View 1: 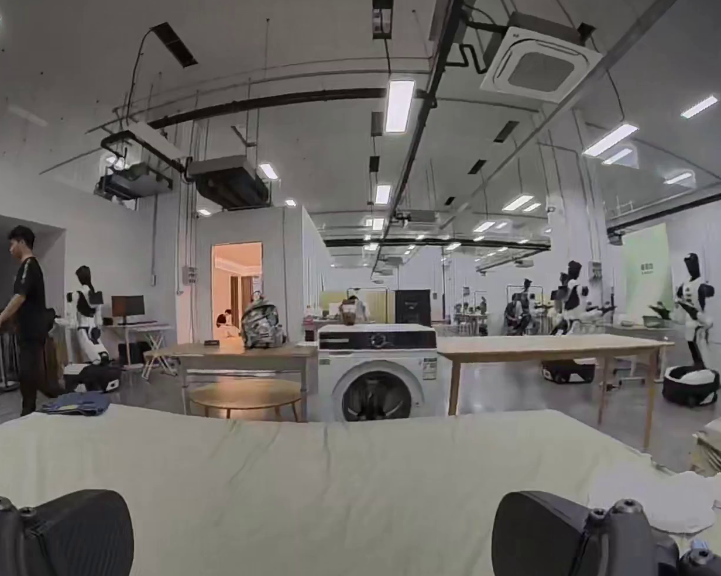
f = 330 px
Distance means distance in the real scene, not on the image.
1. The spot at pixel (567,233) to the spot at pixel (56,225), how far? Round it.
9.1 m or so.
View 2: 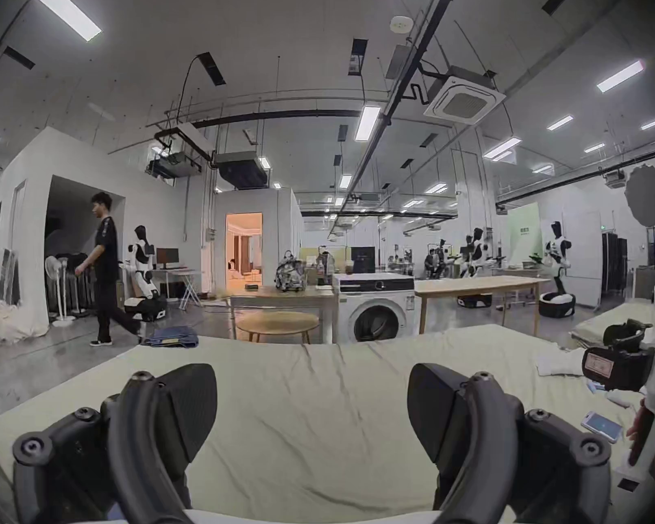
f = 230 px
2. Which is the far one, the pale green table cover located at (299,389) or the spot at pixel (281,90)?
The spot at pixel (281,90) is further away.
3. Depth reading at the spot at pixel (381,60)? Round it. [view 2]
Approximately 3.9 m.
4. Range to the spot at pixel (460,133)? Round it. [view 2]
Around 5.1 m.
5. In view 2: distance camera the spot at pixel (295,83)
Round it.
That's 4.6 m.
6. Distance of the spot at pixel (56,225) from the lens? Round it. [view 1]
Maybe 3.6 m.
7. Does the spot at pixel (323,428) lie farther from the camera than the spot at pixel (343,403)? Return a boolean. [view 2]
false
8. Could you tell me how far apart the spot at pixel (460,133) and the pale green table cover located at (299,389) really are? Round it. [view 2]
6.9 m or so.
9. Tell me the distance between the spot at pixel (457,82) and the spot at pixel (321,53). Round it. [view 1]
Close to 2.7 m.
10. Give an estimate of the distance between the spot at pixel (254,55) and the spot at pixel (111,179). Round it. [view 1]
Roughly 3.4 m in a straight line.
